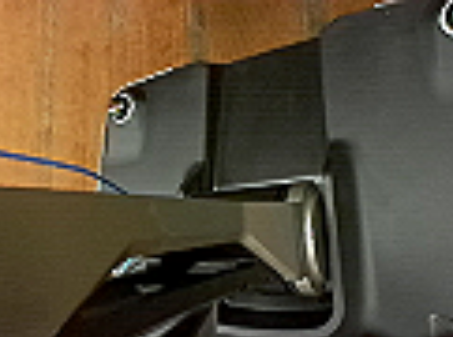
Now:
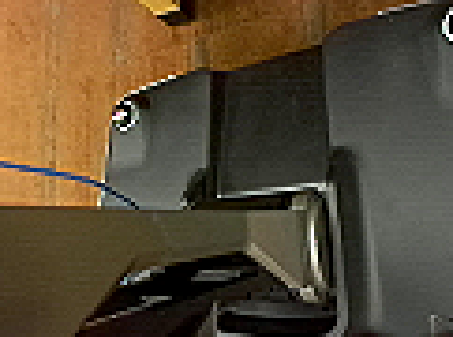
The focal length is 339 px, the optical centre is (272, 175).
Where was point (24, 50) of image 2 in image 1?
[20, 18]
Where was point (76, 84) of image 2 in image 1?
[73, 49]
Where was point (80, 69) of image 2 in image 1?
[77, 34]
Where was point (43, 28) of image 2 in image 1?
out of view
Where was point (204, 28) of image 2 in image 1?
out of view
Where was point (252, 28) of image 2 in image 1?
out of view
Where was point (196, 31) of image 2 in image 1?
out of view
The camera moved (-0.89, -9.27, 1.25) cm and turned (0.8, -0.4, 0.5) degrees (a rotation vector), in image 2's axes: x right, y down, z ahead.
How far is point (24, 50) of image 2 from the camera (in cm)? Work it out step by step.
Match in image 1: (20, 18)
Lens distortion: small
With the camera's turn undone = (20, 18) rotated by (-0.8, 0.4, -0.5) degrees = (24, 27)
Shift in y = 27 - 50 = -23 px
Pixels from centre = 27 - 175 = -148 px
Depth = (focal length * move down - pixels from centre * move ahead) / shift = (339 * (-9.27) - (-148) * 1.25) / (-23) = (-3142.53 - (-185)) / (-23) = -2957.53 / (-23) = 128.6 cm
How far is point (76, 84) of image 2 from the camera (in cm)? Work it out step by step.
Match in image 1: (73, 49)
Lens distortion: small
With the camera's turn undone = (73, 49) rotated by (-0.8, 0.4, -0.5) degrees = (76, 57)
Shift in y = 57 - 84 = -27 px
Pixels from centre = 57 - 175 = -118 px
Depth = (focal length * move down - pixels from centre * move ahead) / shift = (339 * (-9.27) - (-118) * 1.25) / (-27) = (-3142.53 - (-147.5)) / (-27) = -2995.03 / (-27) = 110.9 cm
